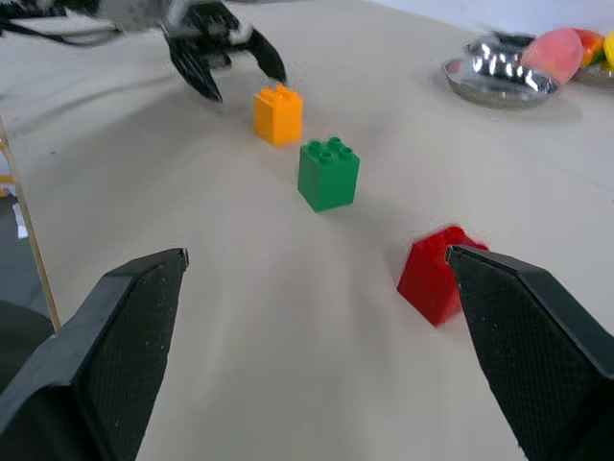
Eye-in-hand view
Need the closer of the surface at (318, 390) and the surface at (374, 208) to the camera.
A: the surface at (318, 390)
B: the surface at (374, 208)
A
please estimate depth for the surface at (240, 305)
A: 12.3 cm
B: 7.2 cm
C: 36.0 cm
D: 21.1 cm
D
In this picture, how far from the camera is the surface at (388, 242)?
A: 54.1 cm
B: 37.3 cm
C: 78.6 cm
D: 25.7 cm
D
